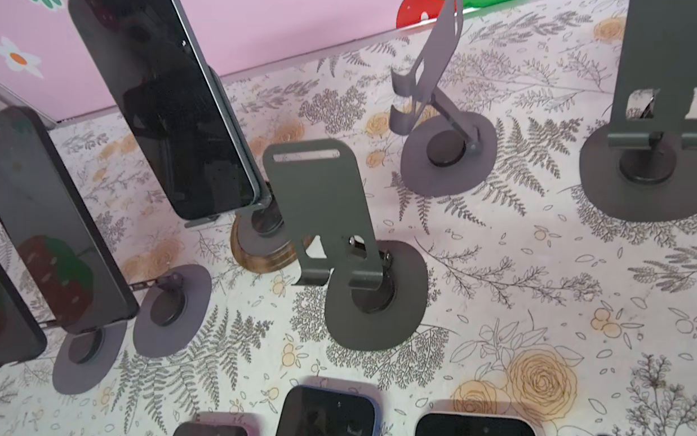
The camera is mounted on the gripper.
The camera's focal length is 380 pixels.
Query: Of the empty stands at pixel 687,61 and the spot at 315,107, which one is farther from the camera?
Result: spot at 315,107
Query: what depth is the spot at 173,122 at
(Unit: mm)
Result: 285
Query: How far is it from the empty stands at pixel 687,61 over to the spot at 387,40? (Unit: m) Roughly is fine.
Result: 0.31
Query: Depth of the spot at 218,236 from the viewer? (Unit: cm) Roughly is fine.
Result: 39
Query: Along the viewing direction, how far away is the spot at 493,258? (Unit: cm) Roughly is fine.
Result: 25
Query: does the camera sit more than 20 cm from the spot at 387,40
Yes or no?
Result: Yes.
